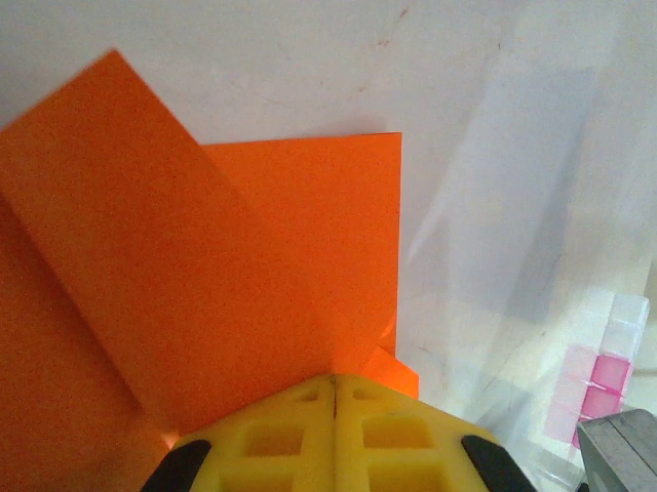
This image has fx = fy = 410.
Input: Is the surface at [206, 199] nearer to the camera than the surface at [596, 386], or the other way round? Tell me briefly.
Output: The surface at [206, 199] is in front.
Input: Judge whether the surface at [588, 134] lies more than 10 inches away from the camera. Yes or no?
Output: no
Input: Taking the surface at [366, 416] as the reference, how far behind it is the surface at [531, 78] in depth, in inches? Tell me briefly.
Output: Approximately 2.8 inches.
Input: Tell me which of the surface at [312, 295] and the surface at [495, 326] sits nearer to the lens. Tell me briefly.
Output: That's the surface at [312, 295].
Input: How far are the surface at [495, 326] and the surface at [312, 295] from each other, in inches? Tell me briefly.
Output: Somewhere around 4.3 inches.
